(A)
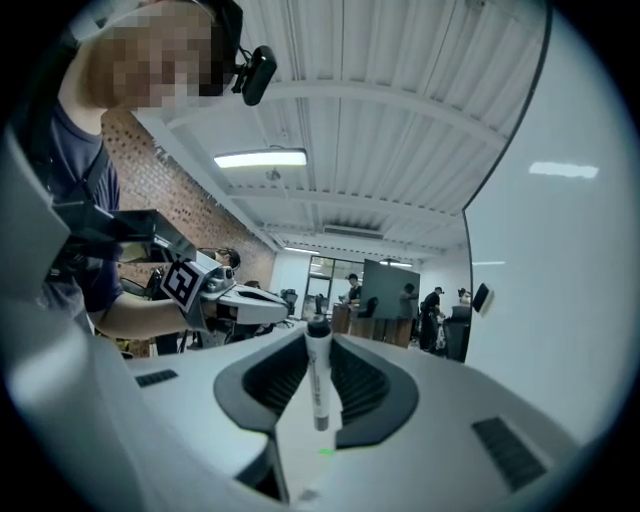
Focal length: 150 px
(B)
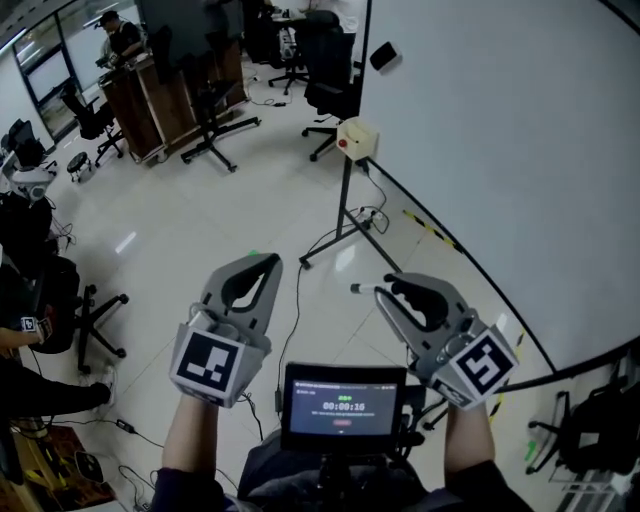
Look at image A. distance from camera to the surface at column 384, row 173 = 1.91 m.
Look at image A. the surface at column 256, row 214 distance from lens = 3.78 m.
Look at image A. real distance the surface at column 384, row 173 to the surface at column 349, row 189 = 0.66 m.
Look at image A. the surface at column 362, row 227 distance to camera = 3.71 m.
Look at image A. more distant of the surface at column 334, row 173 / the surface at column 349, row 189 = The surface at column 349, row 189.
